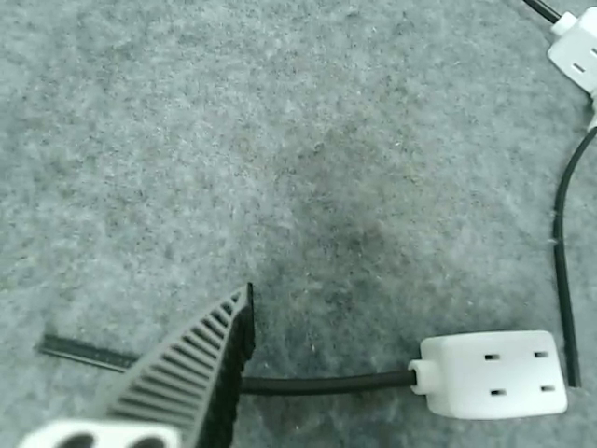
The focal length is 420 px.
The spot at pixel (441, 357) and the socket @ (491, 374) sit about 1.8cm from each other.
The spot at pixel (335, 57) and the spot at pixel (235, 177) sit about 8.2cm from each other.
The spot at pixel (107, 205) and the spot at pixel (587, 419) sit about 21.2cm from each other.
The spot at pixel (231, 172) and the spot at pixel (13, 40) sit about 10.0cm from each other.
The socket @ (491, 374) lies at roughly 14.9cm from the camera.
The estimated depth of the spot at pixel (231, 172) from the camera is 17.0cm.
